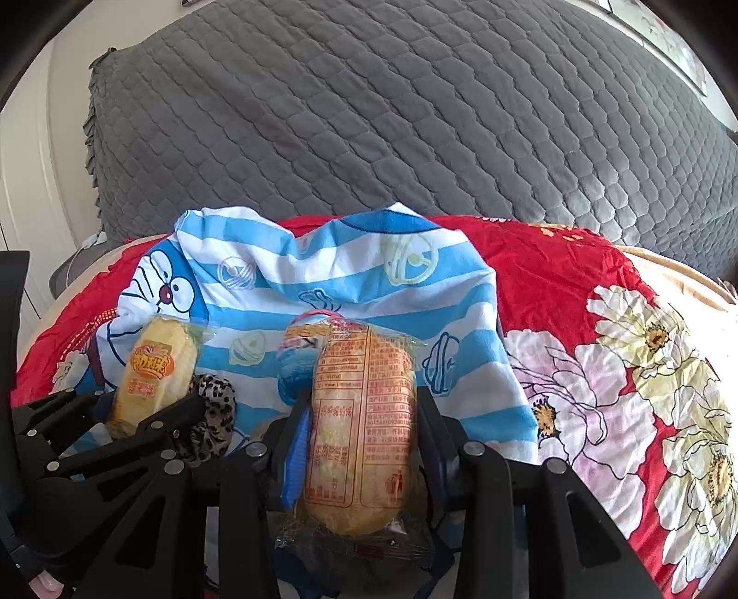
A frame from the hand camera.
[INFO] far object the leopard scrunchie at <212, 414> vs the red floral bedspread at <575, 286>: the red floral bedspread
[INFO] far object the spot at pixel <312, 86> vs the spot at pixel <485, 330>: the spot at pixel <312, 86>
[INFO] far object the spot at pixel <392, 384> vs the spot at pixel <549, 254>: the spot at pixel <549, 254>
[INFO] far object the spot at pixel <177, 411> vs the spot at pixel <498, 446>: the spot at pixel <177, 411>
